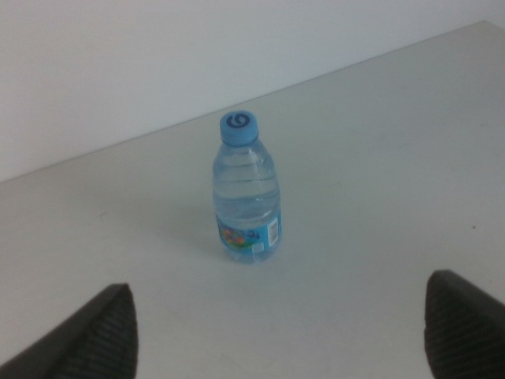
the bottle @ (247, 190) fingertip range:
29.9 cm
